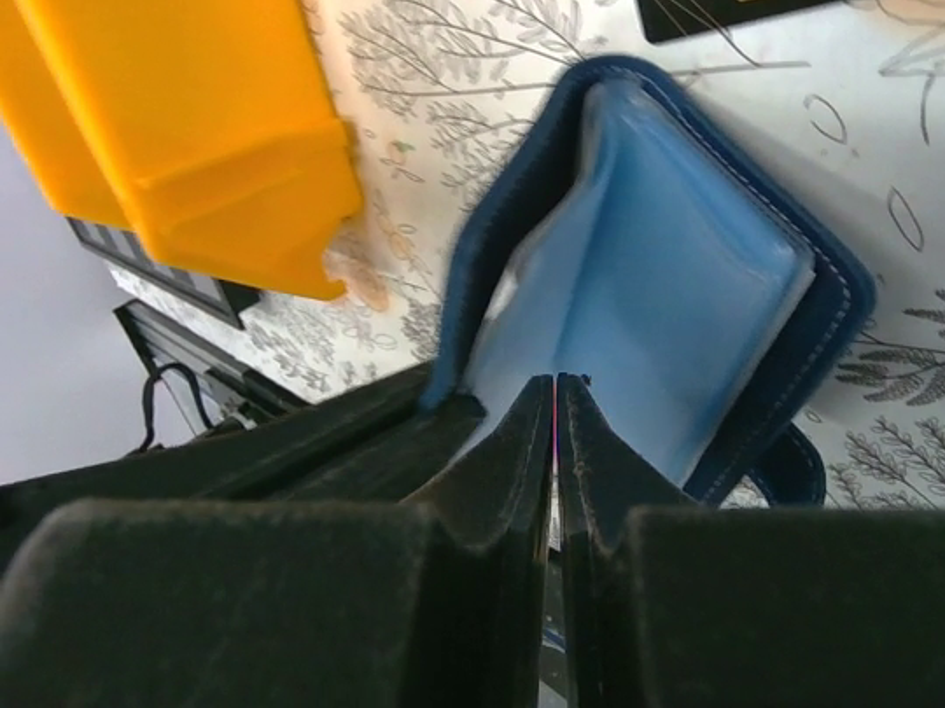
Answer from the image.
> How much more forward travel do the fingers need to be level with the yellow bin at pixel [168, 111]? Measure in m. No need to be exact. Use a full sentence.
The forward offset of the yellow bin at pixel [168, 111] from the gripper's fingertips along the approach axis is 0.09 m.
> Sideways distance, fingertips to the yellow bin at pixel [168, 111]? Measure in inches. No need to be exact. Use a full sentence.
The lateral shift required before the jaws line up with the yellow bin at pixel [168, 111] is 4 in to the left.
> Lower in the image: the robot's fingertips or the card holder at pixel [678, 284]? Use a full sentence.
In the image, the robot's fingertips appear lower than the card holder at pixel [678, 284].
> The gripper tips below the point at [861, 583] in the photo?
No.
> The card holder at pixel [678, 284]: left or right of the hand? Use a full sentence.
The card holder at pixel [678, 284] is positioned to the gripper's right.
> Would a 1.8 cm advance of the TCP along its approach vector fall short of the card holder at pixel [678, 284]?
no
